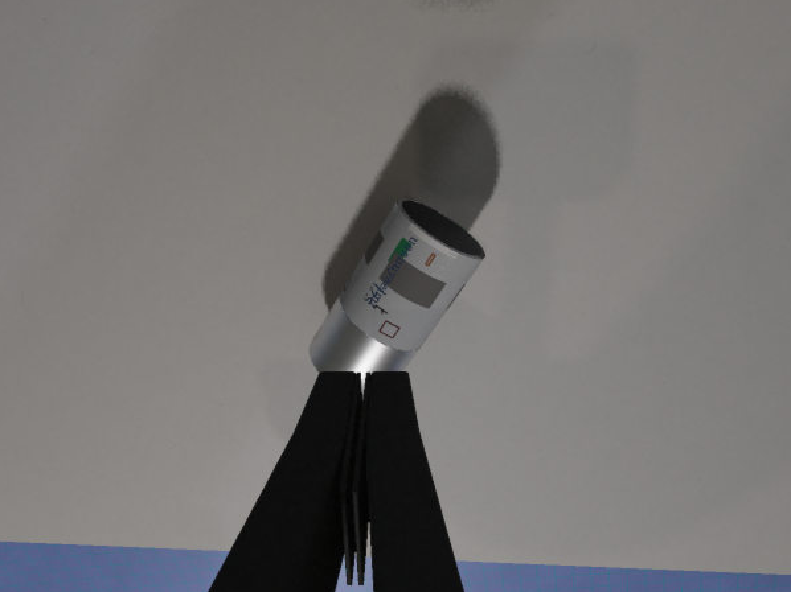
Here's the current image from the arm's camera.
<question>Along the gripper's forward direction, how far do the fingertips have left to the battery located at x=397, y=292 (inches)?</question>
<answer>2.0 inches</answer>
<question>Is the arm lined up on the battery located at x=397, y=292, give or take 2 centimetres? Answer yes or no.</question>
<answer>yes</answer>
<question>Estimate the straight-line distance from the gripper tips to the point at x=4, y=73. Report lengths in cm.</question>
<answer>16.5 centimetres</answer>
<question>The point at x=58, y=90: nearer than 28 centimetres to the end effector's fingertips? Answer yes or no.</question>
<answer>yes</answer>
